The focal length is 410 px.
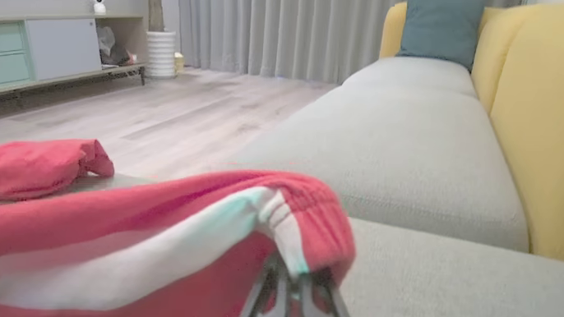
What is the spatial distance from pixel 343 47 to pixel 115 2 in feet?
6.26

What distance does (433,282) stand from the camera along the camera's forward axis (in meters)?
0.36

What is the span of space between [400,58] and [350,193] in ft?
7.16

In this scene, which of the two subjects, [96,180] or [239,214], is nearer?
[239,214]

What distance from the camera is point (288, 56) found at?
13.225ft

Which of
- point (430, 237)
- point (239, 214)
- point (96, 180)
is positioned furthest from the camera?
point (96, 180)

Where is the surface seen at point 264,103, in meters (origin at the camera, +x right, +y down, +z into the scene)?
(-0.122, -0.370, 2.933)

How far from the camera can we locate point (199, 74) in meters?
3.98

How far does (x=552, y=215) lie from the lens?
596 mm

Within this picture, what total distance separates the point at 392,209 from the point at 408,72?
1420 mm

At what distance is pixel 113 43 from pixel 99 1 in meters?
0.32

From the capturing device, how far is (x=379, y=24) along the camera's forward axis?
3701 millimetres

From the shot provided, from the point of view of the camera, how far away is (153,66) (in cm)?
357.7

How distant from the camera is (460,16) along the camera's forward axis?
8.608 ft

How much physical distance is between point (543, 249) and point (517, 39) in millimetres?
1001

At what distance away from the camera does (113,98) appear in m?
2.84

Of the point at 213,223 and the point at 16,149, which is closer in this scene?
the point at 213,223

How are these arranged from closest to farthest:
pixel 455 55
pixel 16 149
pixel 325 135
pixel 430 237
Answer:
pixel 430 237, pixel 16 149, pixel 325 135, pixel 455 55

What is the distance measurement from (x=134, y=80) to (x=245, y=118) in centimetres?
150.4

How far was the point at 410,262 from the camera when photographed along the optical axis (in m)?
0.39

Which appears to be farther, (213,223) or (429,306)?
(429,306)

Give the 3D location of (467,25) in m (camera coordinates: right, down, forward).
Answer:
(1.136, -0.808, 2.613)

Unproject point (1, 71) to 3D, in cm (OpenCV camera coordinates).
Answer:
(-148.3, -45.7, 224.4)
